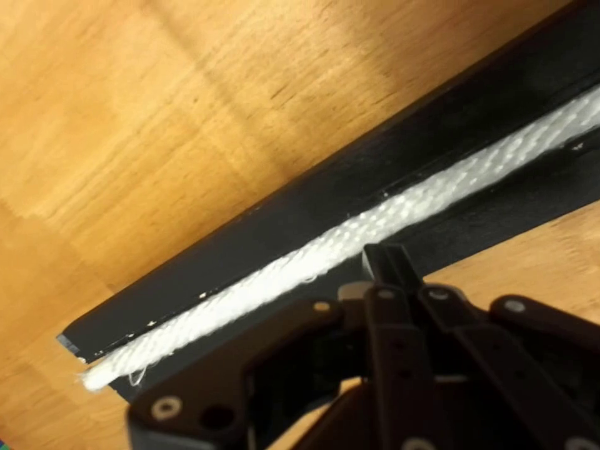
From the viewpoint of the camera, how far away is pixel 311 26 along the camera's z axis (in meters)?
0.222

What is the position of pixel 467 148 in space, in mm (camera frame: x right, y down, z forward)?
(65, -30, 176)

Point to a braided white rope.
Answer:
(384, 219)

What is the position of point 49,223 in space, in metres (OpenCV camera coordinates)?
(-0.177, -0.001, 0.327)

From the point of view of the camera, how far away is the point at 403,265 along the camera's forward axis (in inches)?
5.84

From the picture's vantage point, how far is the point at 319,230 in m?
0.210

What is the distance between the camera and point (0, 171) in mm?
315

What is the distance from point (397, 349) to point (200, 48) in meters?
0.200

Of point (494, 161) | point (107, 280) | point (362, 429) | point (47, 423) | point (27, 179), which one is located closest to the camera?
point (362, 429)

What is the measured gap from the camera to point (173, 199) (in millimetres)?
291

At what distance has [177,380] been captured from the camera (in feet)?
0.304

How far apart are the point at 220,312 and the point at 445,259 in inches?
4.66

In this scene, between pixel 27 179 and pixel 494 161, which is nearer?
pixel 494 161

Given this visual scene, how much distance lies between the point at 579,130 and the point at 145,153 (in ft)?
0.741

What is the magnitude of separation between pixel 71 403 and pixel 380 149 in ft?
1.309

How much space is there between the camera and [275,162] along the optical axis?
261 millimetres

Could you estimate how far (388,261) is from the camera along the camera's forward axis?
0.151 meters

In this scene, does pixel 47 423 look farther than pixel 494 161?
Yes
